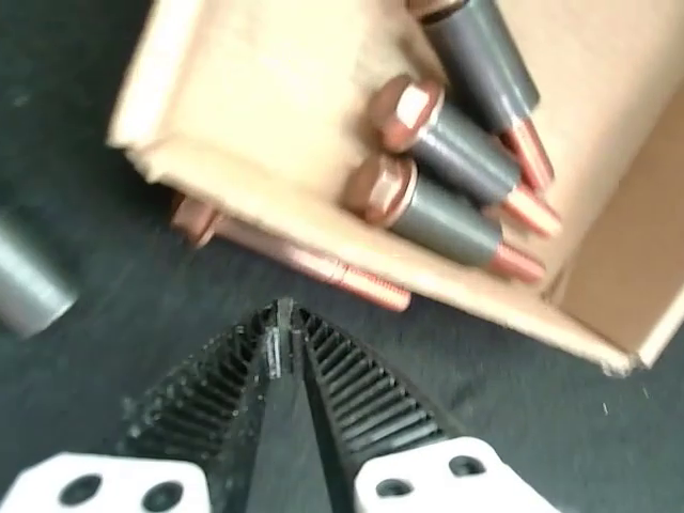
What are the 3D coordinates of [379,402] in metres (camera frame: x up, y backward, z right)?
(-0.029, -0.093, 0.009)

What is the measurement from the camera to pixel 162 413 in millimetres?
87

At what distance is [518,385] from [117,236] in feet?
0.512

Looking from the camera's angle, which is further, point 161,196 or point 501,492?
point 161,196

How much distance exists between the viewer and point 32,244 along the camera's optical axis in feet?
0.409

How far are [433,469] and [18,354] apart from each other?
0.120 m

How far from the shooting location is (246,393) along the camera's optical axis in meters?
0.097

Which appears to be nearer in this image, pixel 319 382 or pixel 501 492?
pixel 501 492

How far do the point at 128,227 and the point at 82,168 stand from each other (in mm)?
19

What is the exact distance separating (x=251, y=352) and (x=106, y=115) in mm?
73

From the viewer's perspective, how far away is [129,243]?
0.137m

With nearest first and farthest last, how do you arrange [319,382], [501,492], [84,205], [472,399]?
1. [501,492]
2. [319,382]
3. [84,205]
4. [472,399]

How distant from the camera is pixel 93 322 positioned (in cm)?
14.1

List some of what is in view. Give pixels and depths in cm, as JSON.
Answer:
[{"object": "loose sleeve", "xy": [27, 282], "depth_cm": 12.1}]

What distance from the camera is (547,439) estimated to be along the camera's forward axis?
204mm

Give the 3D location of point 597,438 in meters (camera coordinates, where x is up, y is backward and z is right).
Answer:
(-0.082, -0.211, 0.115)

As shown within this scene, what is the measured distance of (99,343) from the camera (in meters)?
0.143

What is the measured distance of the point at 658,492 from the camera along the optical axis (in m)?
0.230
